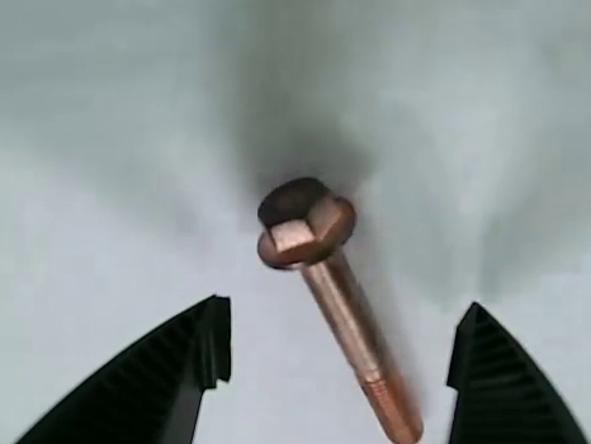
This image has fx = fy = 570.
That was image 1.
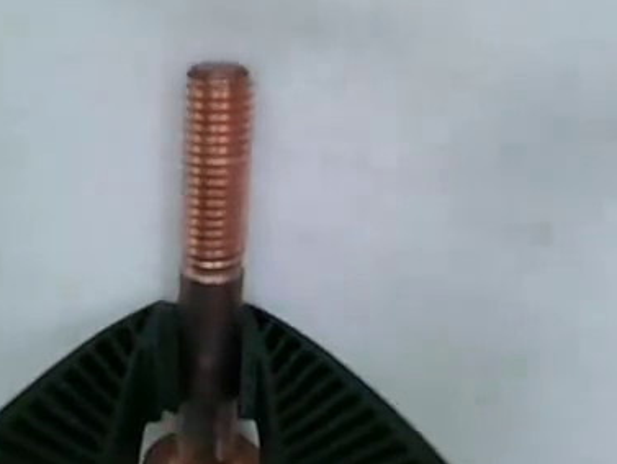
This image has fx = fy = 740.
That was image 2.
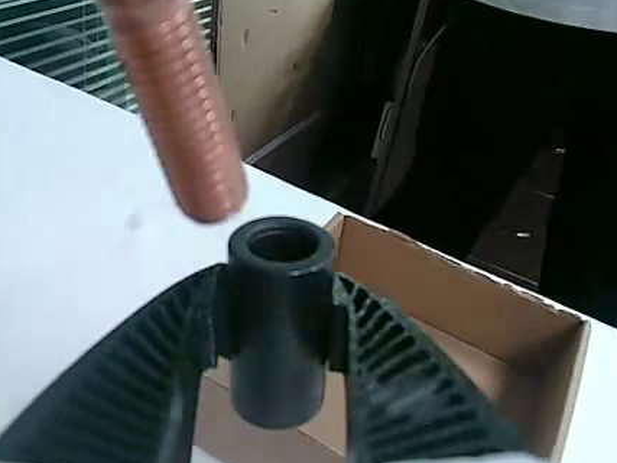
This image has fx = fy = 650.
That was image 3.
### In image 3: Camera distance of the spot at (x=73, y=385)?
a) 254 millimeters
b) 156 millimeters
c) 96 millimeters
c) 96 millimeters

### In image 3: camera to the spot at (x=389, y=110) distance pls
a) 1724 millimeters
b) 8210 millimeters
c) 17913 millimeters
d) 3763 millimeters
a) 1724 millimeters

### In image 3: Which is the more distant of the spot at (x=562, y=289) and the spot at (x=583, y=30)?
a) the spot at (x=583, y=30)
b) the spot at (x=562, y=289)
b) the spot at (x=562, y=289)

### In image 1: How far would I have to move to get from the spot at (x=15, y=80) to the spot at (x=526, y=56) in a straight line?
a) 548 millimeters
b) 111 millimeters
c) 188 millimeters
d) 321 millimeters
b) 111 millimeters

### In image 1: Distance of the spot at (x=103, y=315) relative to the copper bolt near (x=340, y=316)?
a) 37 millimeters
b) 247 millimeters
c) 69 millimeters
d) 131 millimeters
c) 69 millimeters

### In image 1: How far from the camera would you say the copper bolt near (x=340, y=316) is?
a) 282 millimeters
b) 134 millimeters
b) 134 millimeters

